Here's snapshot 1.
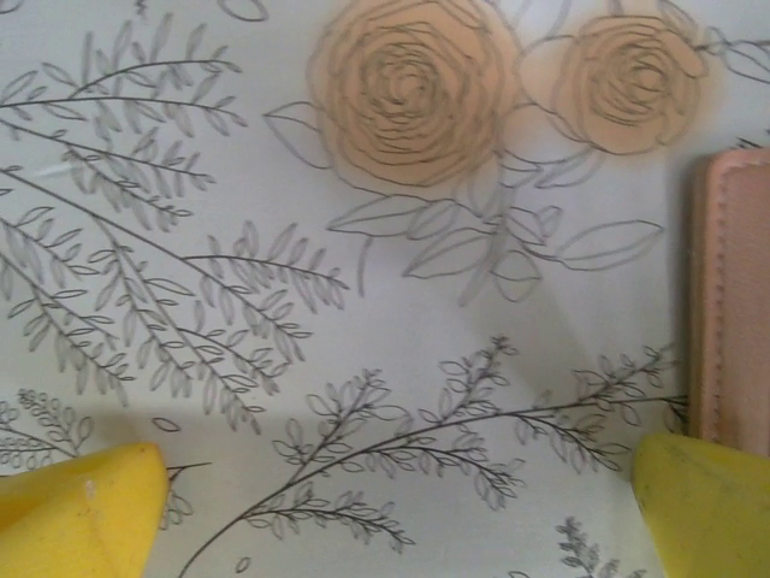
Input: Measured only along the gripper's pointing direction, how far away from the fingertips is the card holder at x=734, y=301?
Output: Around 0.9 centimetres
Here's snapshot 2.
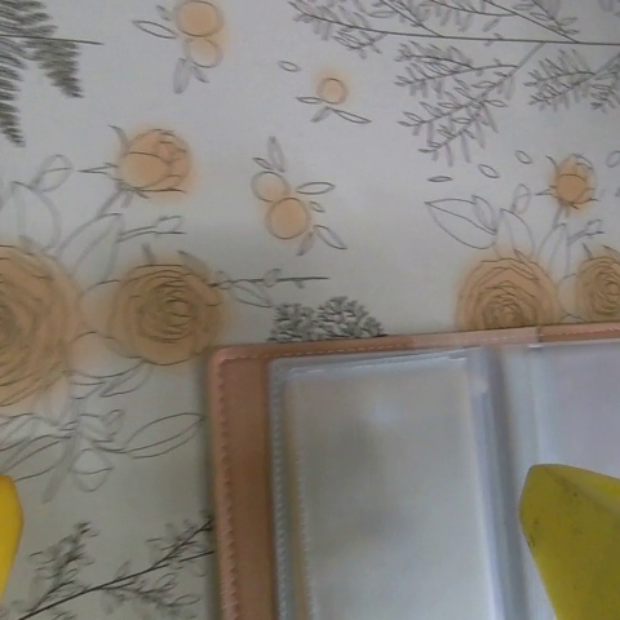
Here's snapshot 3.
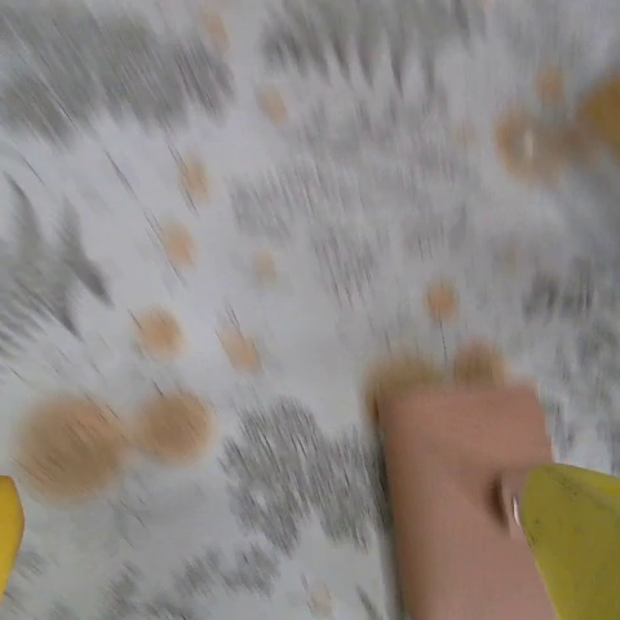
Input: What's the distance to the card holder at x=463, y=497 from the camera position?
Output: Around 20.3 centimetres
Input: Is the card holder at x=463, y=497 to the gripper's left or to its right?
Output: Right
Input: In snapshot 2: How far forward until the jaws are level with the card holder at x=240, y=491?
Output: Around 2.4 centimetres
